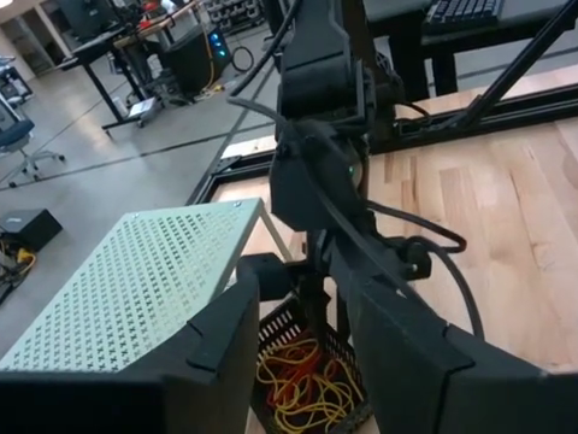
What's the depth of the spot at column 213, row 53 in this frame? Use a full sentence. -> From the viewpoint of this photo, the spot at column 213, row 53 is 483cm away.
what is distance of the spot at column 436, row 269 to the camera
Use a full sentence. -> The spot at column 436, row 269 has a depth from the camera of 50cm.
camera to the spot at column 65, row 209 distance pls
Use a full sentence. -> The spot at column 65, row 209 is at a depth of 353cm.
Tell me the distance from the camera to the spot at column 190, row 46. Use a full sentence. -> The spot at column 190, row 46 is at a depth of 452cm.
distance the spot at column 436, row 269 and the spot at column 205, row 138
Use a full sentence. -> A string stretched from the spot at column 436, row 269 to the spot at column 205, row 138 would measure 340cm.
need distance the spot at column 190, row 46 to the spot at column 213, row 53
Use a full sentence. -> The spot at column 190, row 46 and the spot at column 213, row 53 are 37cm apart.
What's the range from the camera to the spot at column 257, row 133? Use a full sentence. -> Looking through the camera, the spot at column 257, row 133 is about 335cm away.
